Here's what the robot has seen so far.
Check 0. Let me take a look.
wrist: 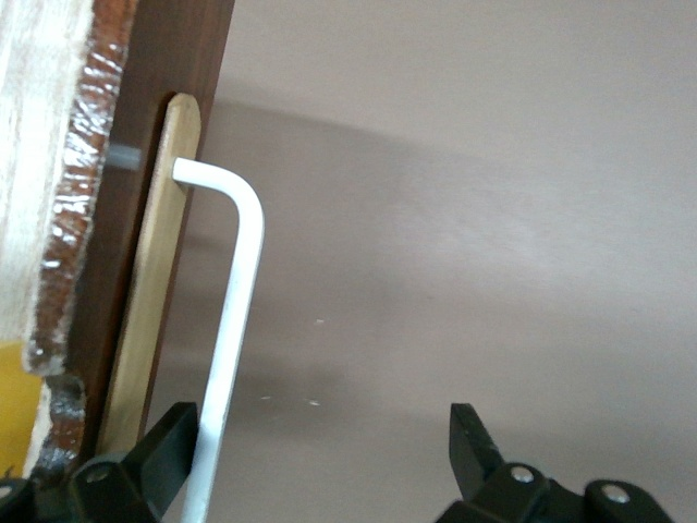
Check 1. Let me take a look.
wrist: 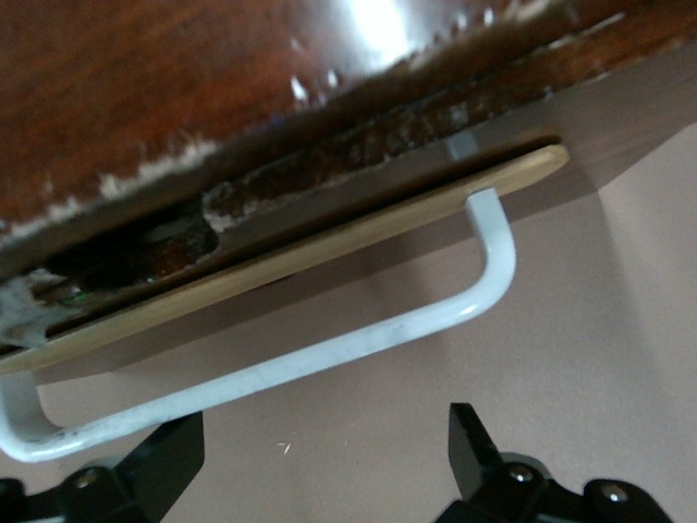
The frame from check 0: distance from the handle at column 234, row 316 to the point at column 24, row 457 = 75 millimetres
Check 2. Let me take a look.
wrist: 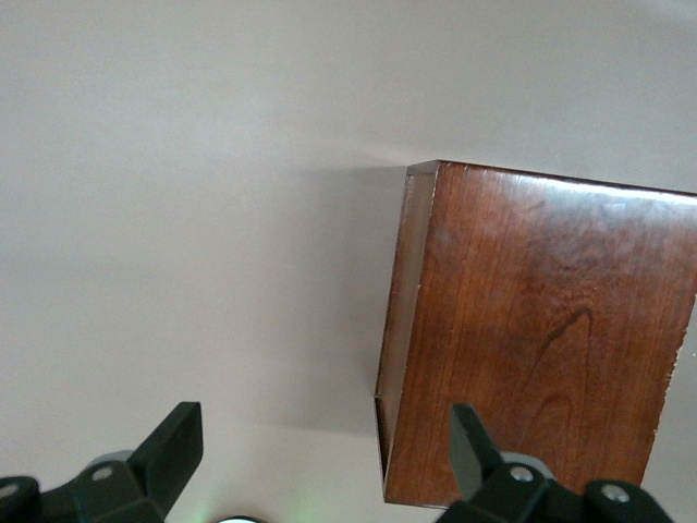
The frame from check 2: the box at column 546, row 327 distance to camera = 395 millimetres
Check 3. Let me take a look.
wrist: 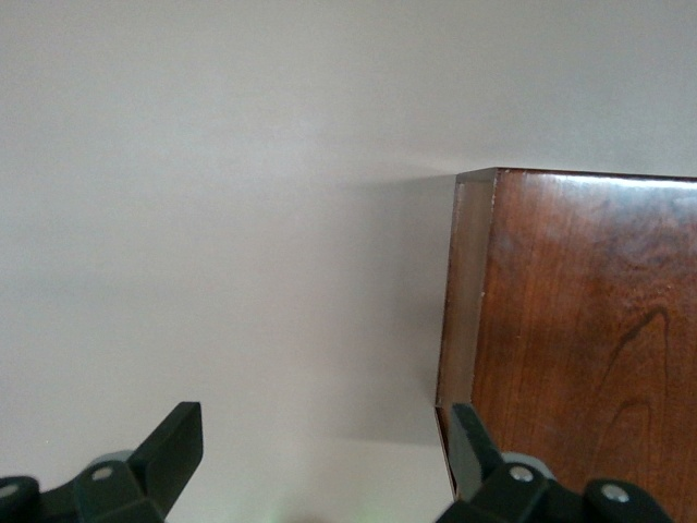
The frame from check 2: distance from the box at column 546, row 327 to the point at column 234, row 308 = 418 millimetres
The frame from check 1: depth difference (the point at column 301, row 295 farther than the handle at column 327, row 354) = 160 millimetres
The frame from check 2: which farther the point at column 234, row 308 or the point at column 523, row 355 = the point at column 234, row 308
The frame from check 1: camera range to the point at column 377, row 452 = 257 millimetres
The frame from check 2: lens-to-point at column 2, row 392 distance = 645 millimetres
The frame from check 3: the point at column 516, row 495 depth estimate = 97 millimetres
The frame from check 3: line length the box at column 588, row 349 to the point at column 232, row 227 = 473 millimetres
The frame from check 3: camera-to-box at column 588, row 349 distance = 388 millimetres
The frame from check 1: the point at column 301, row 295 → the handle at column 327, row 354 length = 162 millimetres
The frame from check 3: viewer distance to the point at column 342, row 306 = 623 millimetres
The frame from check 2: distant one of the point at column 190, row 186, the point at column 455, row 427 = the point at column 190, row 186
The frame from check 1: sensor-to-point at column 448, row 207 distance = 113 millimetres
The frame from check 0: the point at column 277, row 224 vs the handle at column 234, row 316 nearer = the handle at column 234, row 316
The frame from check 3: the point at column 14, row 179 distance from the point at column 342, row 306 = 526 millimetres
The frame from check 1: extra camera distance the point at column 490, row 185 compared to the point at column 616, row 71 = 38 millimetres
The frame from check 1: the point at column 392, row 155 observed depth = 73 millimetres
